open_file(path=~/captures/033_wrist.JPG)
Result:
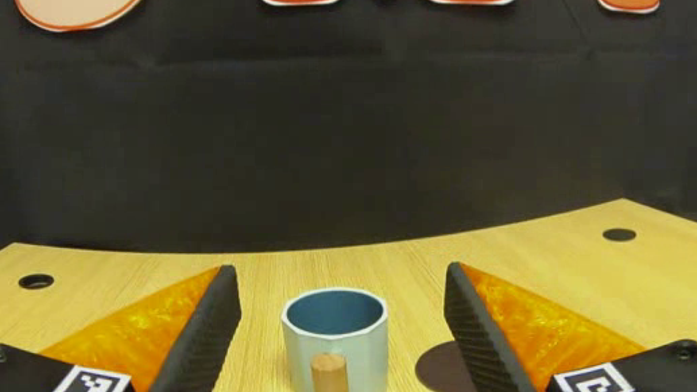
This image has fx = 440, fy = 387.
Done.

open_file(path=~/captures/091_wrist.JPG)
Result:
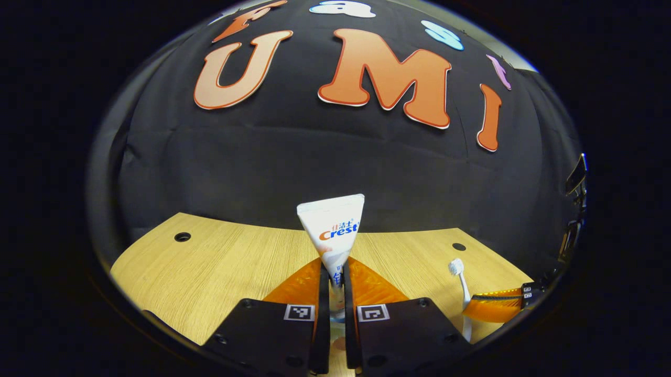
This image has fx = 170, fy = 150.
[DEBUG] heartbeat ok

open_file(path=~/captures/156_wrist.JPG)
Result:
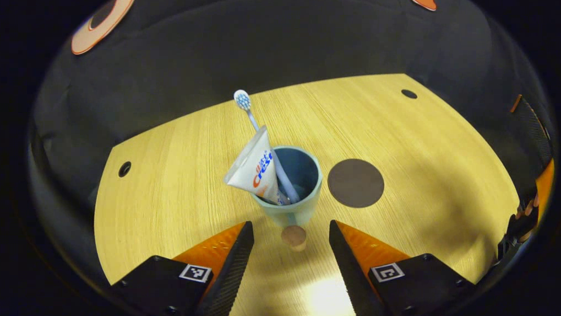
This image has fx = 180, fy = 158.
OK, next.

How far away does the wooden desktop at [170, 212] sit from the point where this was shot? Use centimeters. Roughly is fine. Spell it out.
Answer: Thirty-one centimetres.
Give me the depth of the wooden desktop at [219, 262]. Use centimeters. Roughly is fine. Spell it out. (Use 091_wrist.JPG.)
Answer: Twenty-seven centimetres.
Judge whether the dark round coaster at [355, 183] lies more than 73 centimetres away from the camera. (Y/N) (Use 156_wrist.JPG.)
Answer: N.
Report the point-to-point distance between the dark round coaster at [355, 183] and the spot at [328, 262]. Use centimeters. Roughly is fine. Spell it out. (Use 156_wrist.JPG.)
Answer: Seventeen centimetres.
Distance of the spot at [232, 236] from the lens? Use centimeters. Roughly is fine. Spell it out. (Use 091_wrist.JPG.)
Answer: Thirty-eight centimetres.
